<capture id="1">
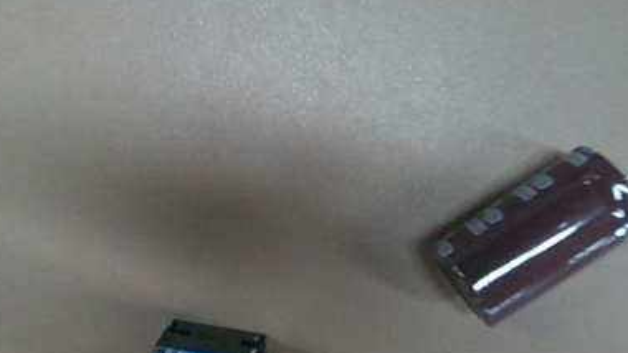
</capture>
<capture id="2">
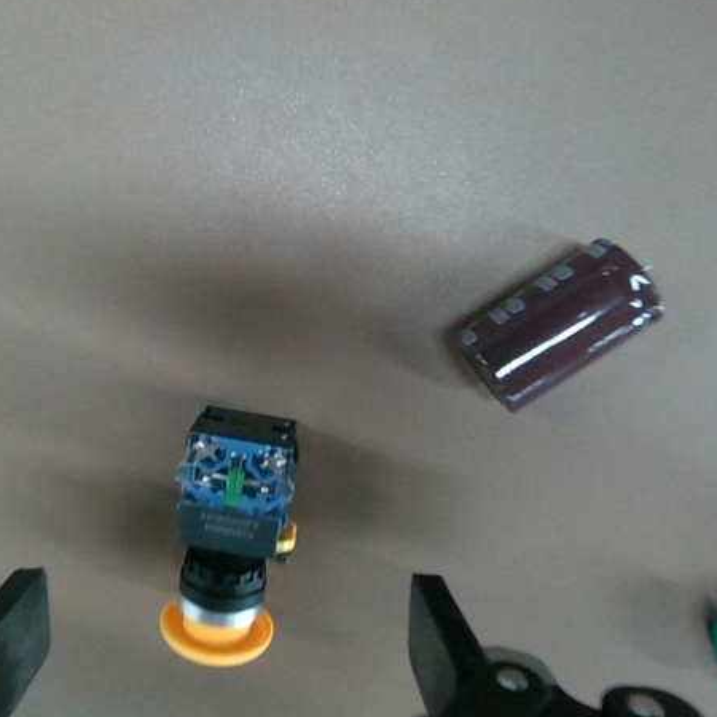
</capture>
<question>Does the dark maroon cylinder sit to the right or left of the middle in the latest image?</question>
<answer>Right</answer>
